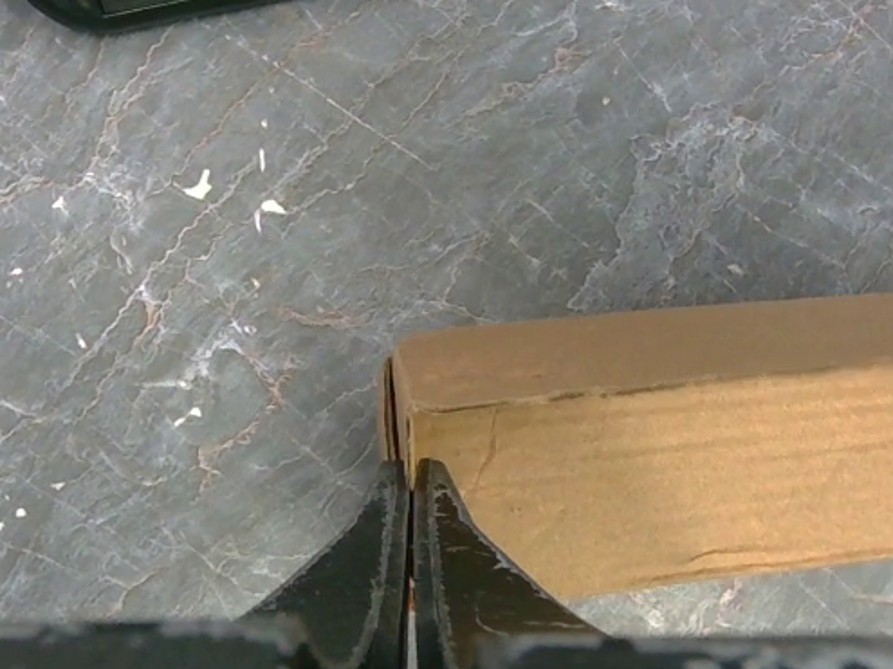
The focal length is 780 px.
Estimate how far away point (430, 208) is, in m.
0.263
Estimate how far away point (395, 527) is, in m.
0.109
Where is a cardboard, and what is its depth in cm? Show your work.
Location: (673, 444)
Endpoints: (773, 303), (797, 567)
Span in pixels = sqrt((797 - 773)^2 + (567 - 303)^2) = 265 px
True span ≈ 5.6 cm
Depth = focal length * true span / span in pixels = 780 * 5.6 / 265 = 16.5 cm
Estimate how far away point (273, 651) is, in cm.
3.4
